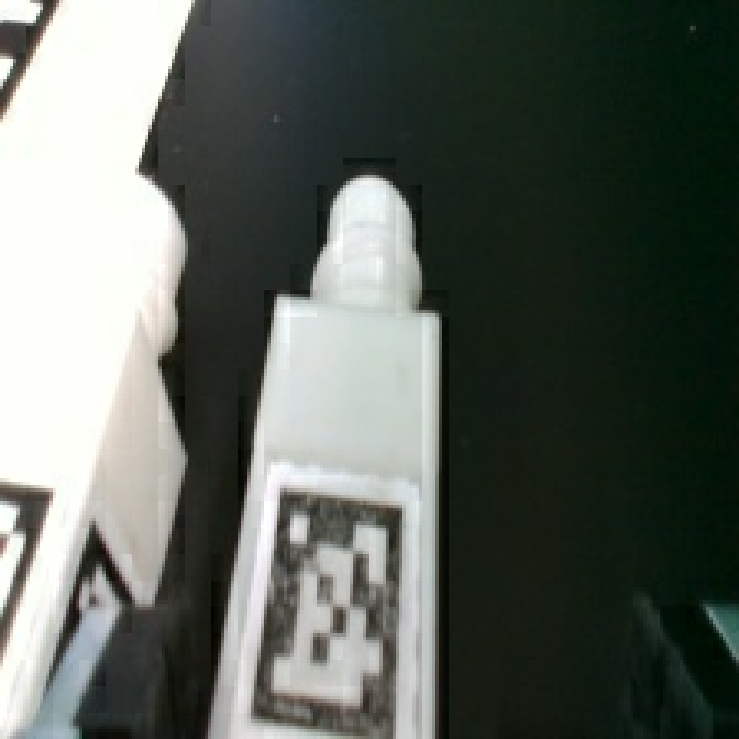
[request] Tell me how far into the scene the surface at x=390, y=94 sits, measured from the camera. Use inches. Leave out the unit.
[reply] 6.4
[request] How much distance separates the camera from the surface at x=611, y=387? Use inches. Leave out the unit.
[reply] 4.9
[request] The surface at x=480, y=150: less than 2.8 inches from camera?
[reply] No.
